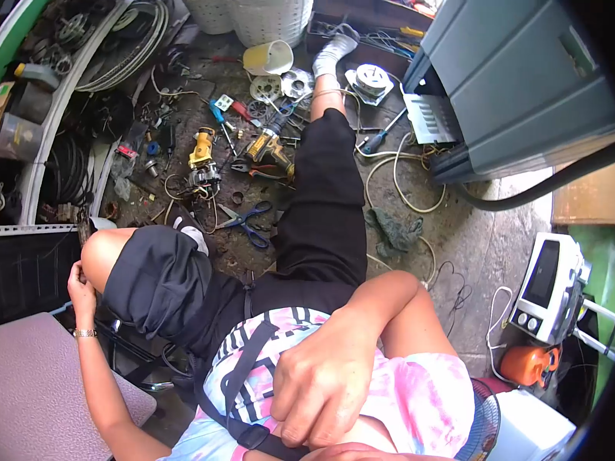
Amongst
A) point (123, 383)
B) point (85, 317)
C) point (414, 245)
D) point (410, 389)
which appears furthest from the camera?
point (414, 245)

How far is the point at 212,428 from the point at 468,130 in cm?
76.1

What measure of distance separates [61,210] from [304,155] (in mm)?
949

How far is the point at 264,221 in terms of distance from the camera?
2.484ft

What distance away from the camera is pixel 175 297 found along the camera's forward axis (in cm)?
35.0

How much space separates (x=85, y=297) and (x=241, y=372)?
34.8cm

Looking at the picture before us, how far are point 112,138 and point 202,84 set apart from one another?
0.427m

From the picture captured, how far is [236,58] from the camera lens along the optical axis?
725mm

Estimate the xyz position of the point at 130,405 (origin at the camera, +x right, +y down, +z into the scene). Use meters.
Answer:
(-0.440, 0.469, 0.359)

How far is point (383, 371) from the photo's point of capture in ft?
0.692

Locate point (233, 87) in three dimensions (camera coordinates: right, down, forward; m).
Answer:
(-0.256, -0.534, 0.737)

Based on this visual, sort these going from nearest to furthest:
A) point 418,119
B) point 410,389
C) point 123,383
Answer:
1. point 410,389
2. point 123,383
3. point 418,119

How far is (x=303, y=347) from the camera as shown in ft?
0.592

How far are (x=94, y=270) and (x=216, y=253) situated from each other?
0.477m

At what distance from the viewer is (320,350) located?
0.565ft

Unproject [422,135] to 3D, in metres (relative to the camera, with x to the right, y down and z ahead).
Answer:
(0.372, -0.293, 0.647)

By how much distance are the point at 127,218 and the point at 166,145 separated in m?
0.338

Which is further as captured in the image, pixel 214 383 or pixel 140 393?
pixel 140 393

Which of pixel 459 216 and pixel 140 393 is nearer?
pixel 140 393

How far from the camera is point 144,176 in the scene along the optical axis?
0.727 m

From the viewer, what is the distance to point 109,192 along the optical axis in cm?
72.8

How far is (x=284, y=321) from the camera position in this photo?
33.4cm

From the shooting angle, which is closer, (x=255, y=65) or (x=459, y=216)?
(x=255, y=65)
